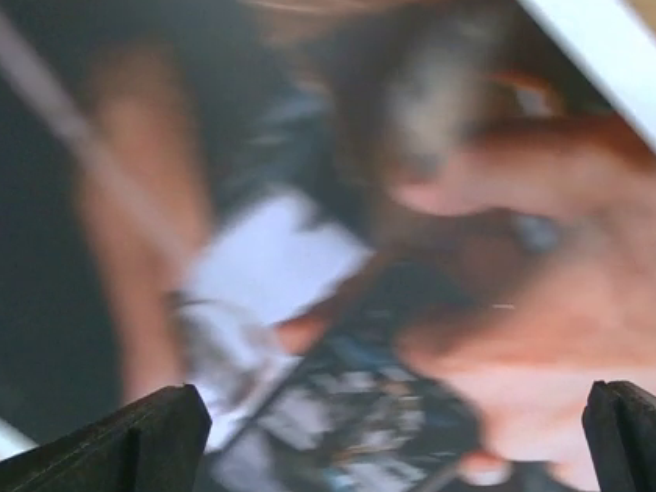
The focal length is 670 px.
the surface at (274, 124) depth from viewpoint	19.9 cm.
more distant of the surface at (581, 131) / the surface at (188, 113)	The surface at (188, 113).
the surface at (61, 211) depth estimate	23.8 cm.
